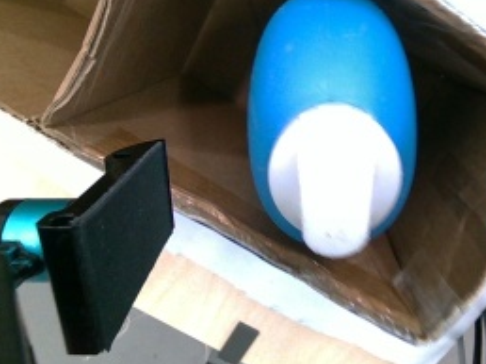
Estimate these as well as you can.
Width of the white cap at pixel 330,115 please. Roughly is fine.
about 3 centimeters
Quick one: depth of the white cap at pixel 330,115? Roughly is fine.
about 10 centimeters
